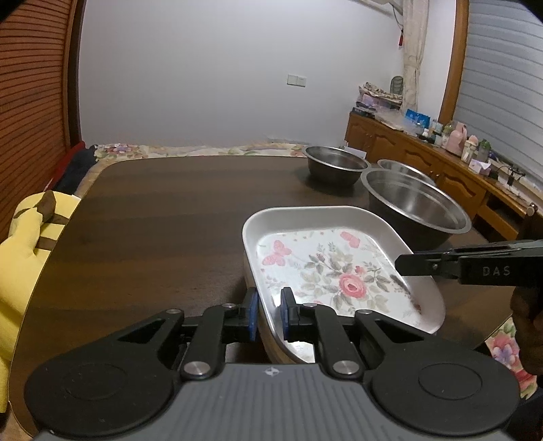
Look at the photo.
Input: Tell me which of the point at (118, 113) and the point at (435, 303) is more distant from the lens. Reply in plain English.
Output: Between the point at (118, 113) and the point at (435, 303), the one lying at greater depth is the point at (118, 113).
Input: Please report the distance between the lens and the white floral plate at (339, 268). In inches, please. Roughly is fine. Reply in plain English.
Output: The distance between the lens and the white floral plate at (339, 268) is 8 inches.
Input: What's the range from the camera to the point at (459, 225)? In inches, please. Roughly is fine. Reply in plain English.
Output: Seen from the camera, the point at (459, 225) lies at a depth of 11 inches.
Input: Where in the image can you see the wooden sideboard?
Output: (441, 170)
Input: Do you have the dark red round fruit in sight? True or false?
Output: false
